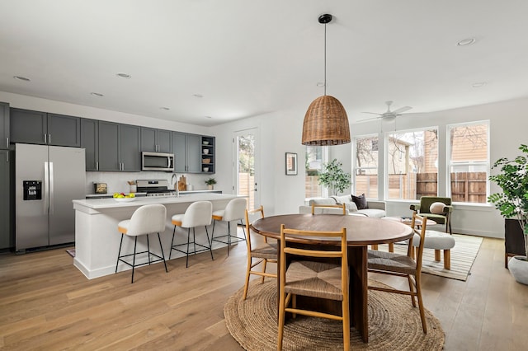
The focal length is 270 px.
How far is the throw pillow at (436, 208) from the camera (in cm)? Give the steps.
Edge pixels: (429, 206), (445, 206)
Physical size ≈ 31.2 cm
Apparent size = 445 − 429 = 16 px
Distance from the camera = focal length × physical size ÷ apparent size = 270 × 31.2 ÷ 16 = 526.5 cm
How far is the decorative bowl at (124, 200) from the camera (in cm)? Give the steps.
Edge pixels: (113, 199), (135, 200)
Physical size ≈ 27.1 cm
Apparent size = √((135 − 113)² + (200 − 199)²) = 22 px
Distance from the camera = focal length × physical size ÷ apparent size = 270 × 27.1 ÷ 22 = 332.6 cm
